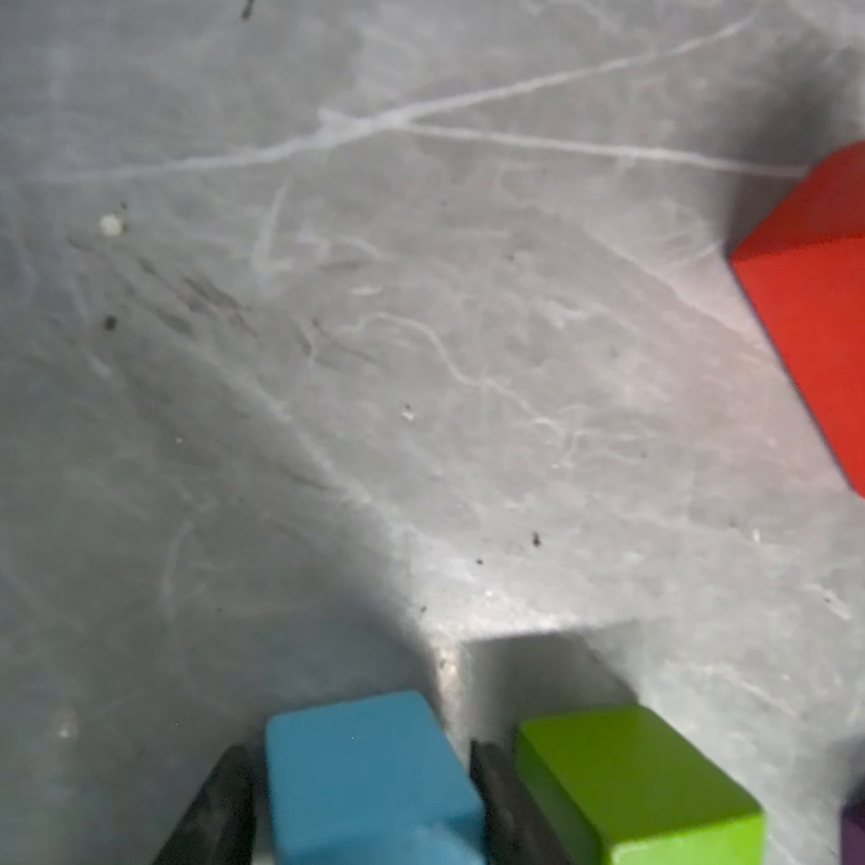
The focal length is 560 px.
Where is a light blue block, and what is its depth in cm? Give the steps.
Pixel: (372, 793)
Opposite edges: (273, 835), (483, 820)
Size in the image = √((483 − 273)² + (835 − 820)²) = 211 px
Real size ≈ 2.8 cm
Distance from the camera = focal length × real size ÷ size in the image = 560 × 2.8 ÷ 211 = 7.4 cm
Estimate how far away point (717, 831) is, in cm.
8.5
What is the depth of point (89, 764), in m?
0.091
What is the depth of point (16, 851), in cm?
9.0
